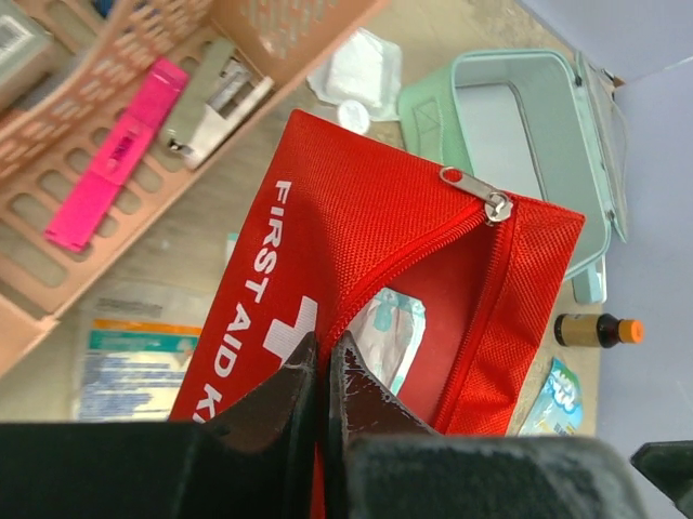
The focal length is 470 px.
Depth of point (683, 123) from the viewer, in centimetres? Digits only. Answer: 72.2
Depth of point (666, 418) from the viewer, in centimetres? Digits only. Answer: 62.8
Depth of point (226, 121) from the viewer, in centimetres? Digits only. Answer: 36.1
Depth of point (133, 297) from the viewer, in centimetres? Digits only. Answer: 34.0
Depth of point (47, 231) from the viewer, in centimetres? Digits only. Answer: 31.0
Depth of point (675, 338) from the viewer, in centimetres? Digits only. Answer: 64.7
